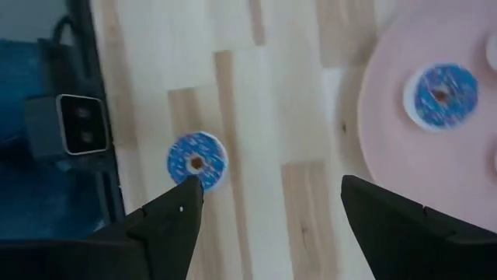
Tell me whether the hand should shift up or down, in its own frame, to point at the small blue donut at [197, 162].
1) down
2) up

1)

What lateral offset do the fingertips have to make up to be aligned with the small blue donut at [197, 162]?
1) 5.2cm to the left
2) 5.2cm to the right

1)

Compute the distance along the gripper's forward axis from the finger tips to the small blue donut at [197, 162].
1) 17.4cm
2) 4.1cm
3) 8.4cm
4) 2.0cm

3)

